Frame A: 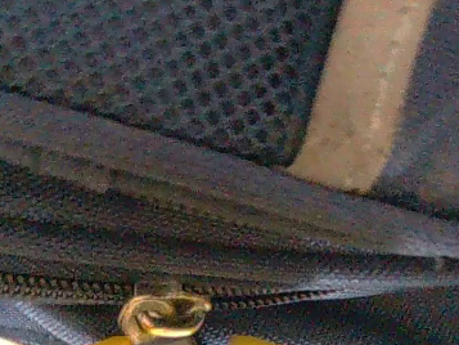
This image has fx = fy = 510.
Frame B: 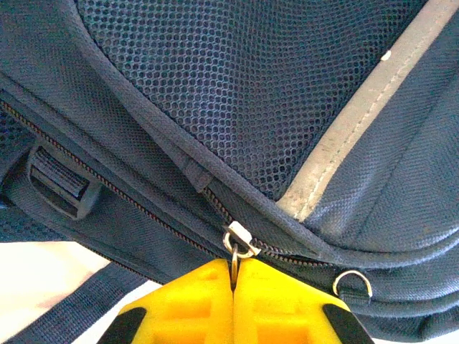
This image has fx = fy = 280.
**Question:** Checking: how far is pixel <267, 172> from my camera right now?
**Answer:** 7.9 cm.

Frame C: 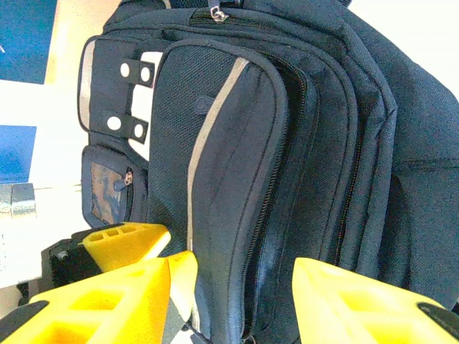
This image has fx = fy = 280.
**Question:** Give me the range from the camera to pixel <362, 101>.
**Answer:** 17.8 cm.

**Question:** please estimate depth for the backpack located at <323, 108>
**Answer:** 18.1 cm.

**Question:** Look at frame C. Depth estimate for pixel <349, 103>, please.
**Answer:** 17.4 cm.

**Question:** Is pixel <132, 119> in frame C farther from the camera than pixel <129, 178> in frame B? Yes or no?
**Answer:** Yes.

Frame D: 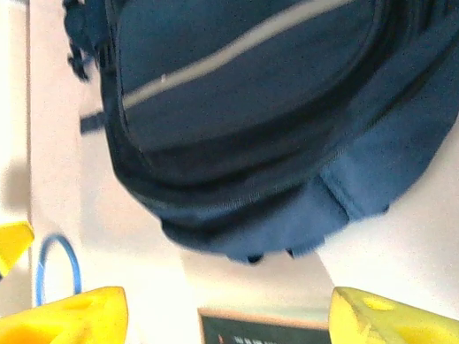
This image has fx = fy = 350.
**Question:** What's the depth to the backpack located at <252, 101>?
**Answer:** 22.1 cm.

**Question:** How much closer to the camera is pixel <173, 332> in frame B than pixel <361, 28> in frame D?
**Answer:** 12.3 cm.

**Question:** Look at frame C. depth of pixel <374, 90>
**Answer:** 17.3 cm.

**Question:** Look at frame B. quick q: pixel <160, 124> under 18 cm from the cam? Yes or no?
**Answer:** Yes.

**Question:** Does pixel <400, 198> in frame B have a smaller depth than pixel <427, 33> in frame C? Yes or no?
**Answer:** Yes.

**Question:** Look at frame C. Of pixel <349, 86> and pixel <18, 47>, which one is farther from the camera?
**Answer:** Pixel <18, 47>.

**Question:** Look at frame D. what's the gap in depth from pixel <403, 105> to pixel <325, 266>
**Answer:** 8.2 cm.

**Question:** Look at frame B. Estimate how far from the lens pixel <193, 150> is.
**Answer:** 7.4 cm.

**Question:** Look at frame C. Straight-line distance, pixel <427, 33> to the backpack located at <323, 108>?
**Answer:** 9.4 cm.

